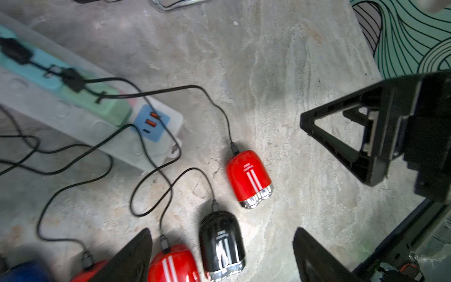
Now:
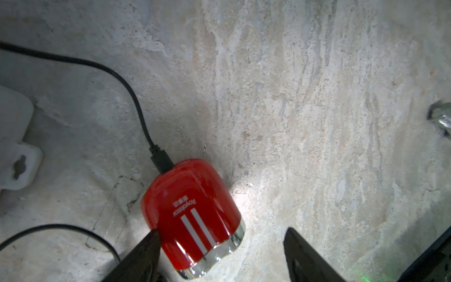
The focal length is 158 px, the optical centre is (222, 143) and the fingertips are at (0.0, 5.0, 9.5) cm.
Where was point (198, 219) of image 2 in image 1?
[254, 174]
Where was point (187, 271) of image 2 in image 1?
[246, 202]
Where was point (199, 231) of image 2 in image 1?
[254, 180]
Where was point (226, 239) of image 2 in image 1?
[266, 187]
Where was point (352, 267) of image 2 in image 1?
[339, 235]
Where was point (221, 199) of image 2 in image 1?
[263, 169]
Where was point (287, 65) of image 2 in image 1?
[288, 111]
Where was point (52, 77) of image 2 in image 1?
[189, 111]
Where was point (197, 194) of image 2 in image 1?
[254, 162]
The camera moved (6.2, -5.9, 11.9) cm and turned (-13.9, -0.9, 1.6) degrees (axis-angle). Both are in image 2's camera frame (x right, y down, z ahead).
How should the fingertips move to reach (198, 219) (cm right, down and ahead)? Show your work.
Same point in image 1: (254, 174)
Lens distortion: small
Corrected for the turn = (254, 174) rotated by (13.9, 0.9, -1.6) degrees = (256, 134)
Shift in y = 134 - 219 = -85 px
Pixels from centre = 134 - 143 = -9 px
Depth = (focal length · move down - pixels from centre · move ahead) / shift = (158 · (-5.9) - (-9) · 11.9) / (-85) = (-932.2 - (-107.1)) / (-85) = -825.1 / (-85) = 9.7 cm
Right of the camera ≈ -1.5 cm
Down from the camera ≈ 4.3 cm
Offset = (right, down, depth) - fingertips = (-1.5, 4.3, 9.7) - (0.0, 5.0, 9.5) = (-1.5, -0.7, 0.2) cm
Between the fingers? yes
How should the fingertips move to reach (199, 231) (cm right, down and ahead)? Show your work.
Same point in image 1: (254, 180)
Lens distortion: small
Corrected for the turn = (254, 180) rotated by (13.9, 0.9, -1.6) degrees = (256, 140)
Shift in y = 140 - 231 = -91 px
Pixels from centre = 140 - 143 = -3 px
Depth = (focal length · move down - pixels from centre · move ahead) / shift = (158 · (-5.9) - (-3) · 11.9) / (-91) = (-932.2 - (-35.7)) / (-91) = -896.5 / (-91) = 9.9 cm
Right of the camera ≈ -1.5 cm
Down from the camera ≈ 5.1 cm
Offset = (right, down, depth) - fingertips = (-1.5, 5.1, 9.9) - (0.0, 5.0, 9.5) = (-1.5, 0.1, 0.4) cm
Between the fingers? yes
